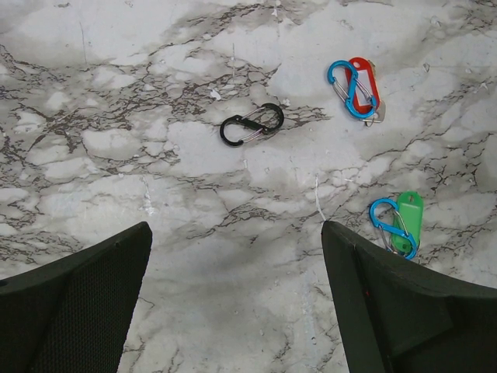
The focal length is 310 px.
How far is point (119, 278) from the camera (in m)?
0.11
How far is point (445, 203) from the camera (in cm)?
25.2
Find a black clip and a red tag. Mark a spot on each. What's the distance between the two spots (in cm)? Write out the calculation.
Black clip: pixel (261, 130), depth ≈ 22.8 cm
Red tag: pixel (361, 64), depth ≈ 24.9 cm
Offset in the image plane ≈ 10.2 cm
Depth offset = 24.9 − 22.8 = 2.1 cm
Total distance = √(offset in the image plane² + depth offset²) = √(10.2² + 2.1²) = 10.4 cm
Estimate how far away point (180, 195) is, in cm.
22.0
